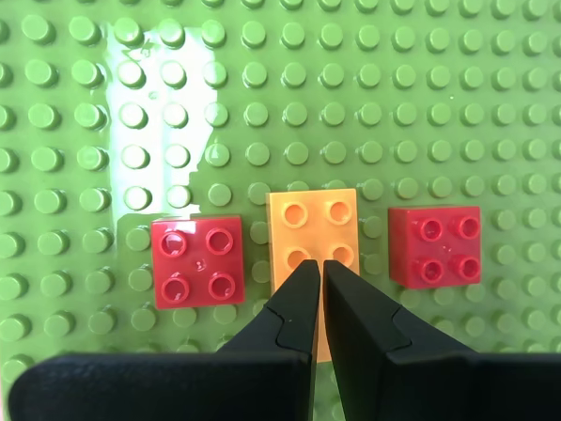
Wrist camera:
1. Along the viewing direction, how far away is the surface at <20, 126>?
Roughly 143 millimeters from the viewpoint.
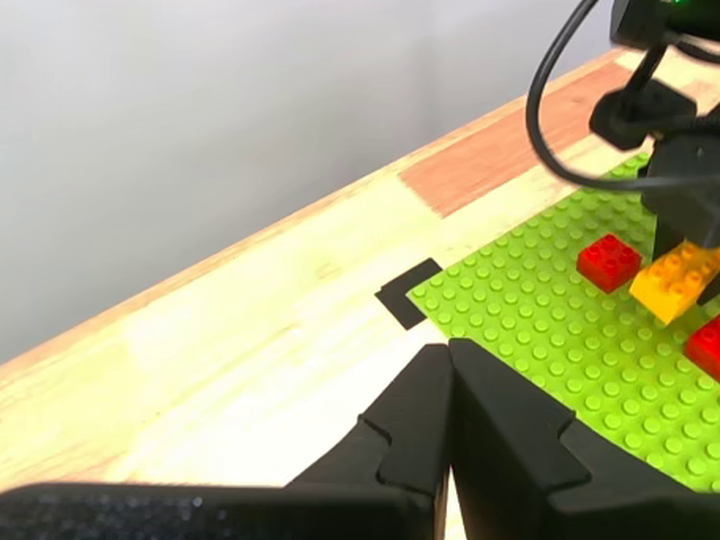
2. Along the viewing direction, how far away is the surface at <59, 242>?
Roughly 1022 millimeters from the viewpoint.
